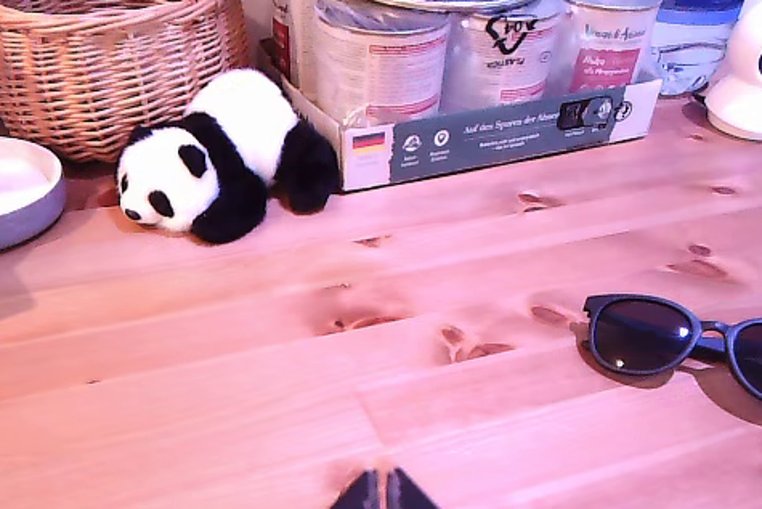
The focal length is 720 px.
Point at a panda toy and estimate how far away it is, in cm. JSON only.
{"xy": [198, 174], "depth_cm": 48.6}
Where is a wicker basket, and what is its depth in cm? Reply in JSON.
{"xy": [101, 36], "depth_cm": 49.3}
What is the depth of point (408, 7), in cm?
53.6
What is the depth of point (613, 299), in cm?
43.4
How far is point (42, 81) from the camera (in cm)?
51.0
